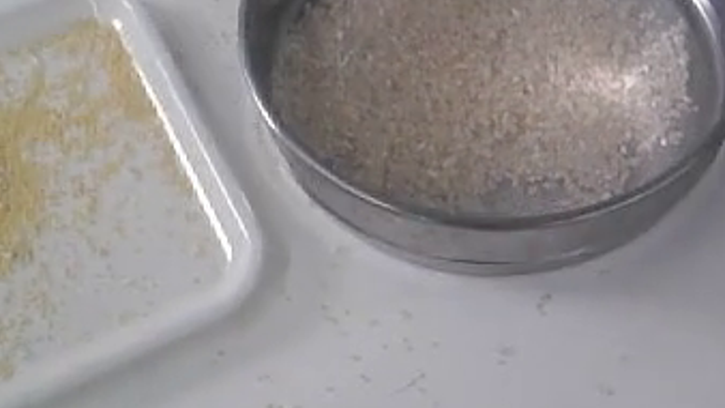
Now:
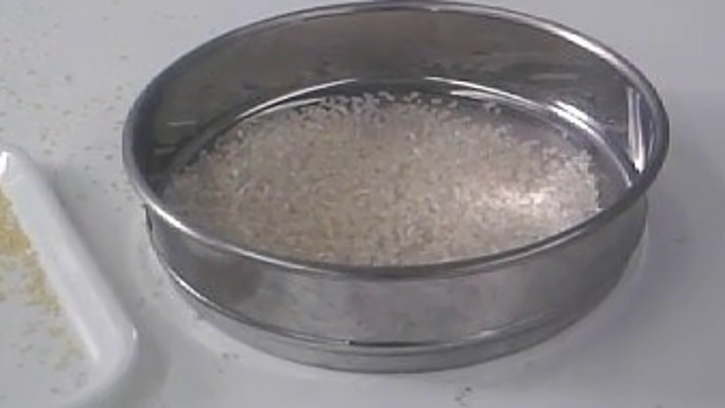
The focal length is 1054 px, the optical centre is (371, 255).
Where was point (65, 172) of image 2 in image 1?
[176, 16]
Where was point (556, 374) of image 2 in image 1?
[626, 284]
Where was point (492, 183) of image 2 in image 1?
[586, 60]
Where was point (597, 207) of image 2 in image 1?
[684, 95]
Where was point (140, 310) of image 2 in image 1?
[261, 193]
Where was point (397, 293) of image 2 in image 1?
[494, 233]
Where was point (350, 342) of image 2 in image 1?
[442, 258]
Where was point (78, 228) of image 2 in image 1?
[196, 90]
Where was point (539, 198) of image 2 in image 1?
[630, 81]
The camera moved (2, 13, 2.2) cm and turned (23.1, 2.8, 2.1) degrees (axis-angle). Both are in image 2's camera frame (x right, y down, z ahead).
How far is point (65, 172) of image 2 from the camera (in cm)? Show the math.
Match in image 1: (176, 16)
Lens distortion: small
Without the rotation = (176, 16) rotated by (-23.1, -2.8, -2.1) degrees = (122, 455)
Disparity in y = 455 - 172 = 283 px
Pixels from centre = 455 - 255 = 200 px
Depth = (focal length · move down - pixels from centre · move ahead) / disparity = (1054 · 13 - 200 · 2.2) / 283 = (13702 - 440) / 283 = 13262 / 283 = 46.9 cm
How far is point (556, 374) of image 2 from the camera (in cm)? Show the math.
Match in image 1: (626, 284)
Lens distortion: small
Without the rotation = (626, 284) rotated by (-23.1, -2.8, -2.1) degrees = (603, 726)
Disparity in y = 726 - 374 = 352 px
Pixels from centre = 726 - 255 = 471 px
Depth = (focal length · move down - pixels from centre · move ahead) / disparity = (1054 · 13 - 471 · 2.2) / 352 = (13702 - 1036.2) / 352 = 12665.8 / 352 = 36.0 cm
